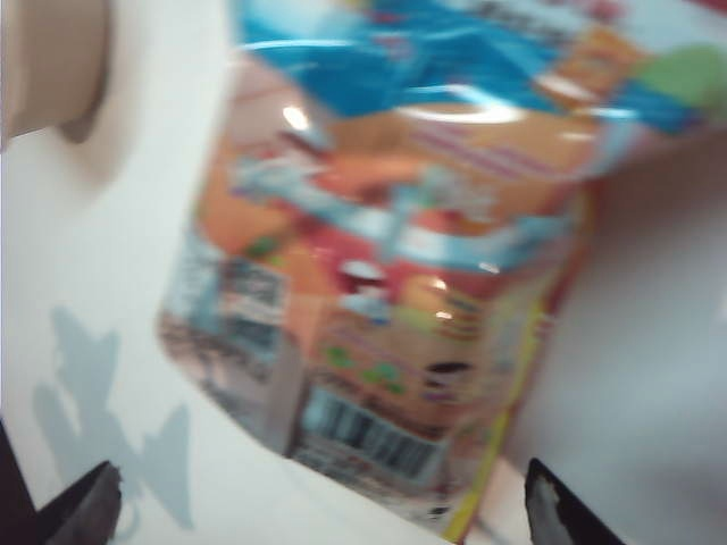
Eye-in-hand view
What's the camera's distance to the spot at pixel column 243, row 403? Close to 5.5 in.
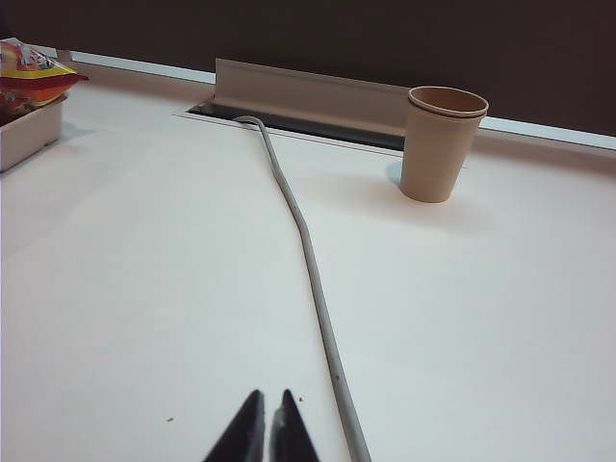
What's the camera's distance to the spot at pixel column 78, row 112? Close to 23.0 in.
